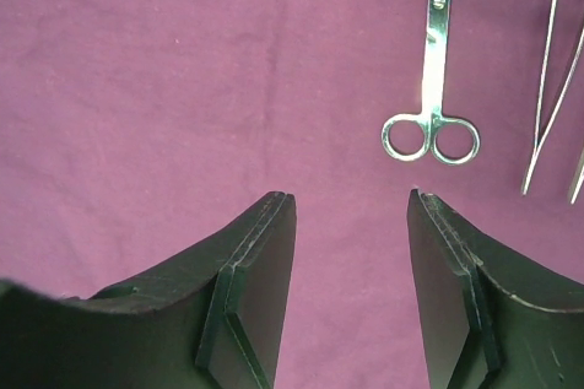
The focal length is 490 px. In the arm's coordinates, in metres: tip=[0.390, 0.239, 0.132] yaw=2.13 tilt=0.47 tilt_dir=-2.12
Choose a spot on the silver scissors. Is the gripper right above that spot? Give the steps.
Silver scissors: at (430, 118)
Going straight down, the gripper lands at: (396, 75)
Error right in the picture ≈ 0.019 m
Error up in the picture ≈ -0.022 m
Picture right, in the arm's axes = (cos(yaw), sin(yaw)) = (cos(2.13), sin(2.13)) = (-0.531, 0.848)
Picture up, in the arm's axes = (-sin(yaw), cos(yaw)) = (-0.848, -0.531)
Move = error right × picture right + error up × picture up = 0.019 × (-0.531, 0.848) + (-0.022) × (-0.848, -0.531) = (0.009, 0.028) m
Goal = tip + move = (0.390, 0.239) + (0.009, 0.028) = (0.399, 0.267) m
Distance to move = √(0.009² + 0.028²) = 0.029 m
Lined up (within 0.02 m)? 0.029 ≥ 0.02, so no
